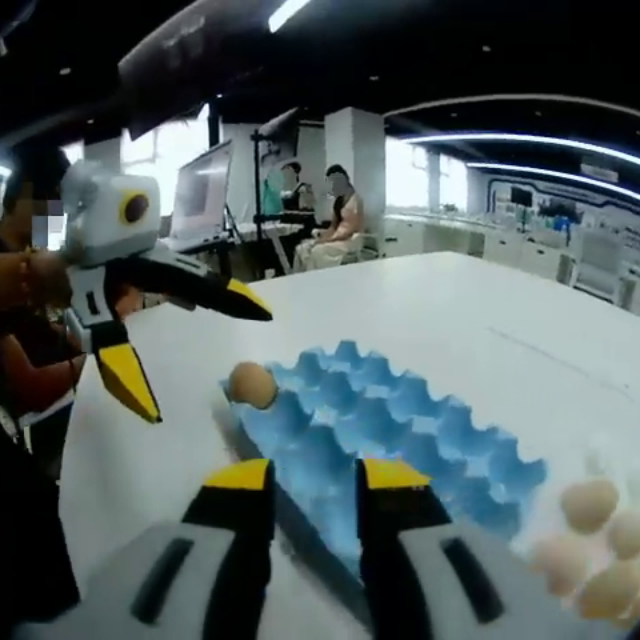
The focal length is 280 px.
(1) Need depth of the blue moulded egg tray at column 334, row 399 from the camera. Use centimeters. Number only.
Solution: 23.1
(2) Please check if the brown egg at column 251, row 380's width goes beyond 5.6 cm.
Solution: No
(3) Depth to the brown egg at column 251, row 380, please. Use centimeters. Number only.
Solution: 21.4
